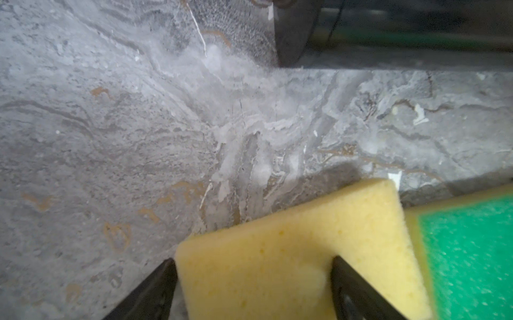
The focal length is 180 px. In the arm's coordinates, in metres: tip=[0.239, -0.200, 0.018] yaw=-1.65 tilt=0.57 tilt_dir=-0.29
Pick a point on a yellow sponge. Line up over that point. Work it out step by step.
Yellow sponge: at (253, 269)
Going straight down, the gripper lands at: (252, 265)
Error right in the picture ≈ 0.000 m
Error up in the picture ≈ 0.002 m
Picture right, in the arm's axes = (cos(yaw), sin(yaw)) = (cos(-1.65), sin(-1.65)) = (-0.079, -0.997)
Picture up, in the arm's axes = (-sin(yaw), cos(yaw)) = (0.997, -0.079)
Move = error right × picture right + error up × picture up = 0.000 × (-0.079, -0.997) + 0.002 × (0.997, -0.079) = (0.002, 0.000) m
Goal = tip + move = (0.239, -0.200) + (0.002, 0.000) = (0.241, -0.200) m
Distance to move = √(0.002² + 0.000²) = 0.002 m
Lined up to begin with (within 0.02 m)? 0.002 < 0.02, so yes
